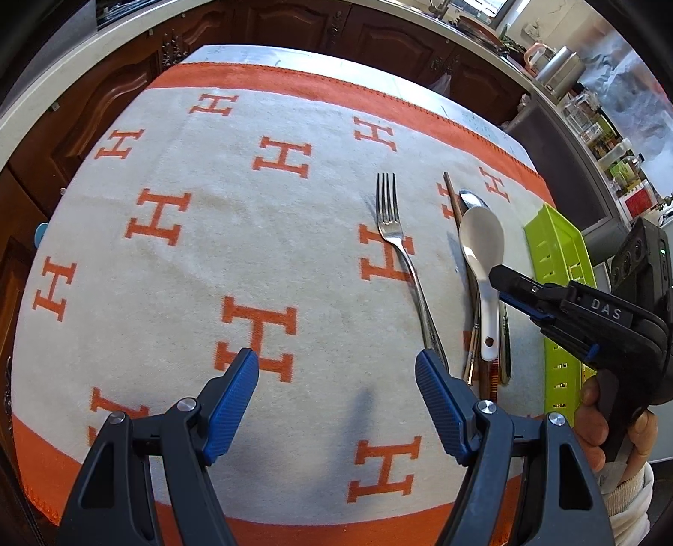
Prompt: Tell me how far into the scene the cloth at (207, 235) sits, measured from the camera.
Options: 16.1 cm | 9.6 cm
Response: 16.1 cm

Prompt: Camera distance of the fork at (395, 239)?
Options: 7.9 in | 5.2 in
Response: 7.9 in

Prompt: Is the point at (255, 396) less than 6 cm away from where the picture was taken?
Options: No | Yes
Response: No

